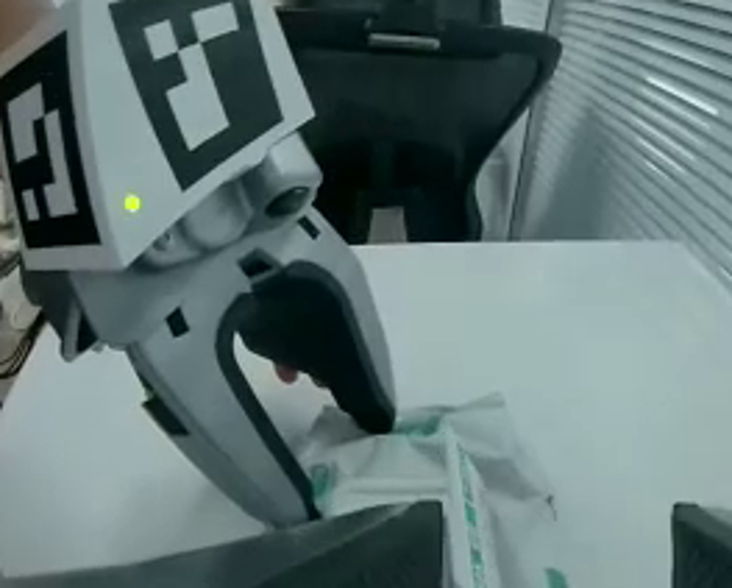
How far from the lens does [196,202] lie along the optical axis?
127 mm

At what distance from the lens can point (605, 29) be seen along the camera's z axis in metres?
0.565

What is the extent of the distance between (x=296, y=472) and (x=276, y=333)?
0.076 metres

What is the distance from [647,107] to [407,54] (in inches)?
14.13

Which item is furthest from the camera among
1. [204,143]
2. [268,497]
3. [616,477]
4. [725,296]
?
[725,296]

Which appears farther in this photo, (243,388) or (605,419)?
(605,419)

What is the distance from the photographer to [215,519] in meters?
0.227

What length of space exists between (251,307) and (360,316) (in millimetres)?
56

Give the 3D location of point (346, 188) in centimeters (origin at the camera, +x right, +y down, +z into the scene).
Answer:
(-4.4, -20.8, 87.0)

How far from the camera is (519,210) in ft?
3.361

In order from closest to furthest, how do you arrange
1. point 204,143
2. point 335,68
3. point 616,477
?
point 204,143, point 616,477, point 335,68

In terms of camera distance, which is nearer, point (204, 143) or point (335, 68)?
point (204, 143)

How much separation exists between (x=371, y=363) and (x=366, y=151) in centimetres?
65.8

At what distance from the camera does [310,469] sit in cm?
18.8

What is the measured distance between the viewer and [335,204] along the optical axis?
0.901m

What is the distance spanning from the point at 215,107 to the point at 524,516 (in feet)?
0.594

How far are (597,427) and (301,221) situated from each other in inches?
8.24

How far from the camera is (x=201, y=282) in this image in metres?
0.157

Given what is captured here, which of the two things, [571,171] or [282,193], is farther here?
[571,171]

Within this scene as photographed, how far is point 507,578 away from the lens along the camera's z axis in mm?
136

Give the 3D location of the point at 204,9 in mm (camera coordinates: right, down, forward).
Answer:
(-53, -80, 118)

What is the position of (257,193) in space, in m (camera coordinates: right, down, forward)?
(-0.038, -0.034, 0.155)

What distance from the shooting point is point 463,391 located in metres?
0.269
